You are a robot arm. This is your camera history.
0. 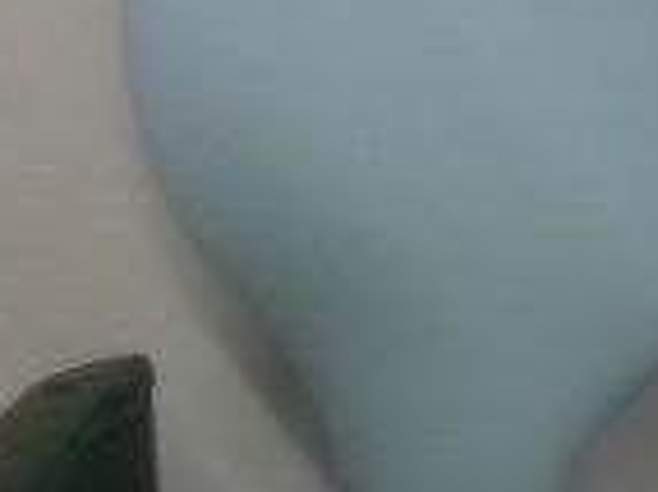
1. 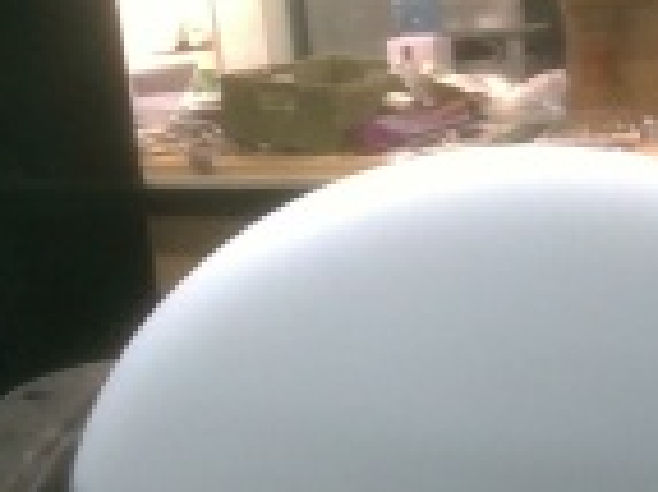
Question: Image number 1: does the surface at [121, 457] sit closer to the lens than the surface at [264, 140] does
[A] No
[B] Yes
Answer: B

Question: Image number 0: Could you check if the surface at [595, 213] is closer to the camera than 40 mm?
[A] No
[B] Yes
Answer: A

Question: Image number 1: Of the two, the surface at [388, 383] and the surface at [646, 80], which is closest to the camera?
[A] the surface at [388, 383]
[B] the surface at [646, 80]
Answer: A

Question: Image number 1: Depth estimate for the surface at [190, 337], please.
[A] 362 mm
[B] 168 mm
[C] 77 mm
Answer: C

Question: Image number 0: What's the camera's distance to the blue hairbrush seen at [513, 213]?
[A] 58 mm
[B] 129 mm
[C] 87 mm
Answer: C

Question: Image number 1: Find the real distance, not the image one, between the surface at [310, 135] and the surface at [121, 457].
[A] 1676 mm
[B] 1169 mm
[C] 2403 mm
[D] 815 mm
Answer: A

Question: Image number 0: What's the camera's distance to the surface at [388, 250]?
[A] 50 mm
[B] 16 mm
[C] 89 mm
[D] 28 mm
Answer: C

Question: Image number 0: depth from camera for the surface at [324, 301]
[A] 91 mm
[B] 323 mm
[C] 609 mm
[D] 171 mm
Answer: A

